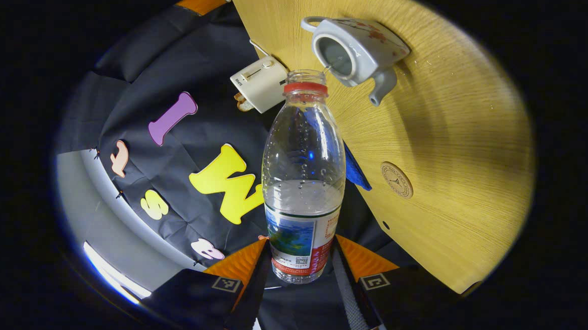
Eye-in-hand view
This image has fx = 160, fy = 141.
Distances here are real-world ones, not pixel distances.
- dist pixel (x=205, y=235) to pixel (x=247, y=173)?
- My estimate is 51.3 cm.
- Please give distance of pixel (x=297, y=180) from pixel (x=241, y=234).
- Around 79.1 cm.
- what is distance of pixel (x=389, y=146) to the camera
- Roughly 27.3 cm.
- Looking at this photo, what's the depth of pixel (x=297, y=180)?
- Approximately 9.4 cm.
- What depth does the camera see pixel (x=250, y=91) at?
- Roughly 36.2 cm from the viewpoint.
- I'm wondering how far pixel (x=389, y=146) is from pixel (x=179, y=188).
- roughly 88.8 cm
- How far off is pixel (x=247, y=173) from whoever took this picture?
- It's roughly 64.4 cm from the lens.
